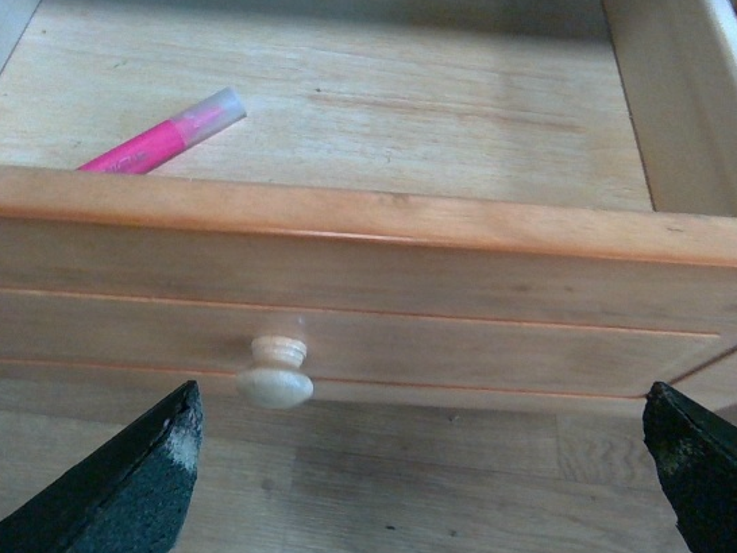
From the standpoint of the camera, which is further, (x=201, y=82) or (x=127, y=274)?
(x=201, y=82)

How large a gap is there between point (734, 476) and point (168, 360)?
17.3cm

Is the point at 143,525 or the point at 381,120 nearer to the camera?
the point at 143,525

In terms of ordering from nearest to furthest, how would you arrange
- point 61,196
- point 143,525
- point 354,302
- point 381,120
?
point 143,525
point 61,196
point 354,302
point 381,120

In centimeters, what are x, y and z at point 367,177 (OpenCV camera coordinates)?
(0.0, -4.7, 25.4)

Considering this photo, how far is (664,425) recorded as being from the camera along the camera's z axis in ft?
0.31

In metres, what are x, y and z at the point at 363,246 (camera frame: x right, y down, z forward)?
(-0.001, -0.007, 0.117)

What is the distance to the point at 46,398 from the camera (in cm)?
49.1

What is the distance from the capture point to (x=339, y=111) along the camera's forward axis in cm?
27.3

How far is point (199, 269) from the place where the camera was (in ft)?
0.43

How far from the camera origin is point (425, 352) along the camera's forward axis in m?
0.17

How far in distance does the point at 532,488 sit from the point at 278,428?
9.19 inches

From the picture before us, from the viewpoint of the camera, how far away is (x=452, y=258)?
120 mm

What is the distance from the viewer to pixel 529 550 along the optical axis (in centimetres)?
45.1

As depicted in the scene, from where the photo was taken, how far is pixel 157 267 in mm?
131

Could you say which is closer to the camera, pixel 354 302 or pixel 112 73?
pixel 354 302

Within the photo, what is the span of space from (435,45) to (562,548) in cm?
41.3

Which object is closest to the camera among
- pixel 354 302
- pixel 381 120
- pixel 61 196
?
pixel 61 196

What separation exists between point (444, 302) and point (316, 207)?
0.04m

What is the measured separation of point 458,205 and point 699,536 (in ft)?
0.24

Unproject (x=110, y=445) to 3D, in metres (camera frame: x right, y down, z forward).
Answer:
(-0.038, 0.025, 0.079)

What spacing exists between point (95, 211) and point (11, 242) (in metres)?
0.03

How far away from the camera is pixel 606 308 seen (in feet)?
0.45
